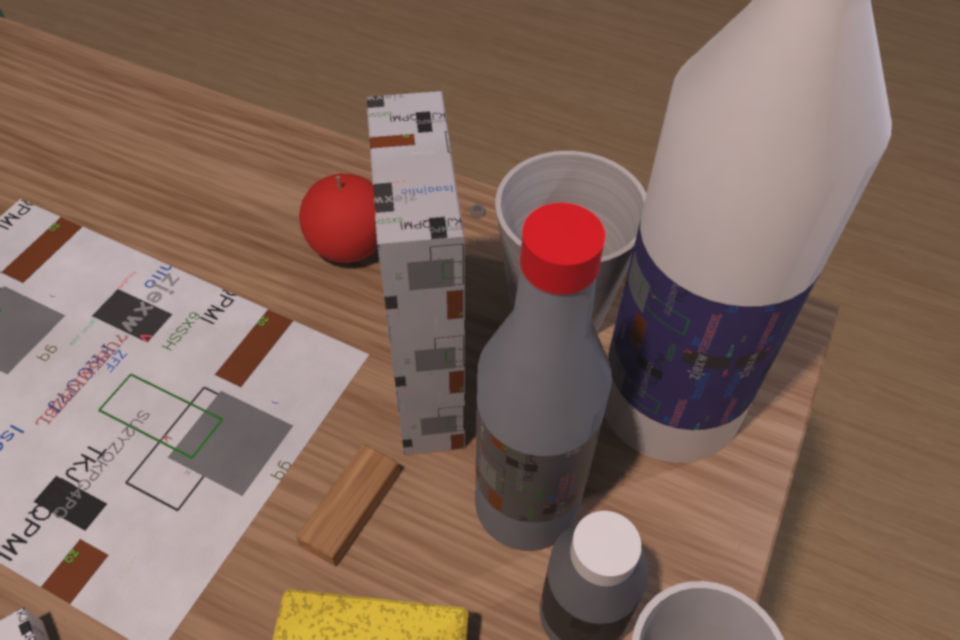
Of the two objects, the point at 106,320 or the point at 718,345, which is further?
the point at 106,320

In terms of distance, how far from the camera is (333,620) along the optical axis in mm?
424

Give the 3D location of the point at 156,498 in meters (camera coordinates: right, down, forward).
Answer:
(-0.186, 0.102, 0.496)

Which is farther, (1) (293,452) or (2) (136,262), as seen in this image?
(2) (136,262)

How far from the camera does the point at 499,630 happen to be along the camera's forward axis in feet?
1.49

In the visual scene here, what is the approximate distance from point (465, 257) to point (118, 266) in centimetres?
24.0

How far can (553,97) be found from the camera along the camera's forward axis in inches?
83.21

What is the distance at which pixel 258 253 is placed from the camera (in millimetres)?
605

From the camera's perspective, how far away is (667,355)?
1.429 feet

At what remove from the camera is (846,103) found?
12.38 inches

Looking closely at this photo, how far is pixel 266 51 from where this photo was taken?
220.4cm

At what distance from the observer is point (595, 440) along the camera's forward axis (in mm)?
407

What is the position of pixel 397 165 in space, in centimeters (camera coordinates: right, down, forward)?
(-3.7, -6.9, 38.6)

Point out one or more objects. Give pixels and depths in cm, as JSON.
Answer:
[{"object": "bottle", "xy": [593, 579], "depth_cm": 38.0}, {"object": "block", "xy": [348, 505], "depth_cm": 47.9}]

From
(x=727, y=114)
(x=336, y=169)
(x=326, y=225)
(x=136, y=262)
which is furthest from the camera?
(x=336, y=169)

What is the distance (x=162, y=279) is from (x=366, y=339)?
151mm

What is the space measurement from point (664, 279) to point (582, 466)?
0.319ft

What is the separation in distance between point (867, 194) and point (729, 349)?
1717mm
